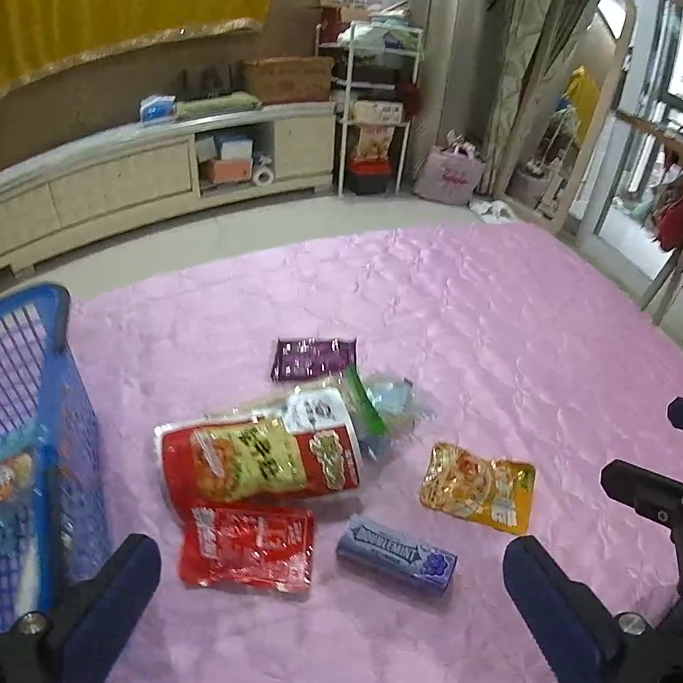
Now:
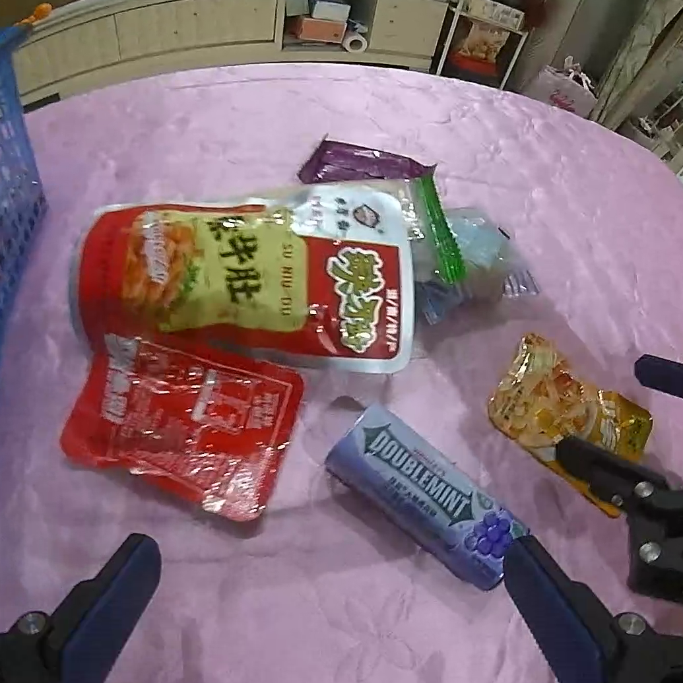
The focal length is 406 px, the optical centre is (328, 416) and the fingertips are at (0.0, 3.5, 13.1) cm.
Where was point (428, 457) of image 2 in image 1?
[388, 534]
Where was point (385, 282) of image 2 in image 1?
[342, 447]
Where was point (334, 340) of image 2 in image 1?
[324, 486]
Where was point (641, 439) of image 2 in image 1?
[530, 482]
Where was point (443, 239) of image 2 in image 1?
[368, 410]
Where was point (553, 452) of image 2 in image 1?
[468, 510]
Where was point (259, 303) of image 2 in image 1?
[280, 478]
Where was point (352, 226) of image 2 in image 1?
[317, 419]
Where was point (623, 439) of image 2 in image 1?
[516, 487]
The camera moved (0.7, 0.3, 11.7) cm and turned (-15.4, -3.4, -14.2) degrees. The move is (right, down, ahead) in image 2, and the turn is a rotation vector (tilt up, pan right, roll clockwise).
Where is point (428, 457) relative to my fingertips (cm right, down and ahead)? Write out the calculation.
In image 1: (388, 534)
Lens distortion: small
Without the rotation = (388, 534) rotated by (15.4, 3.4, 14.2) degrees = (393, 437)
Parallax in x = 393 - 428 = -35 px
Pixels from centre = 393 - 328 = 65 px
Depth = (focal length * move right - pixels from centre * move ahead) / parallax = (406 * 0.7 - 65 * 11.7) / (-35) = (284.2 - 760.5) / (-35) = -476.3 / (-35) = 13.6 cm
Right of the camera = (x - centre x) * depth / focal length = (428 - 328) * 13.6 / 406 = 3.3 cm
Down from the camera = (y - centre y) * depth / focal length = (457 - 416) * 13.6 / 406 = 1.4 cm
From the fingertips = (right, down, depth) - fingertips = (3.3, 1.4, 13.6) - (0.0, 3.5, 13.1) = (3.3, -2.1, 0.5) cm
Between the fingers? no
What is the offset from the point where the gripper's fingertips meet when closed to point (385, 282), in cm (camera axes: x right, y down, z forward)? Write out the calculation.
In image 1: (342, 447)
Lens distortion: too large to triangulate
Estimated depth: about 13.8 cm
Right of the camera: about 2.0 cm
Down from the camera: about -4.8 cm
From the fingertips = (right, down, depth) - fingertips = (2.0, -4.8, 13.8) - (0.0, 3.5, 13.1) = (2.0, -8.3, 0.7) cm
Between the fingers? no
